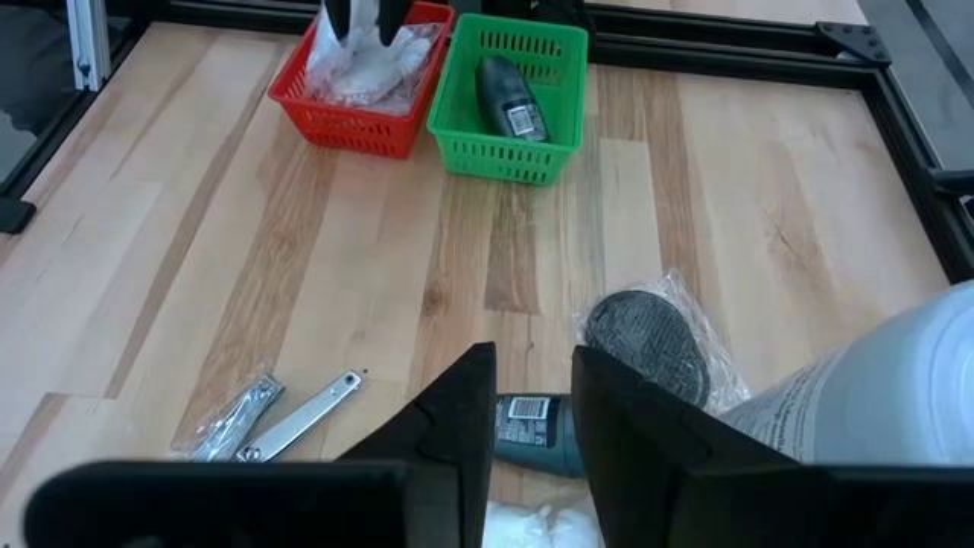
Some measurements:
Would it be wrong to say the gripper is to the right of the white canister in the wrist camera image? yes
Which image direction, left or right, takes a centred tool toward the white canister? right
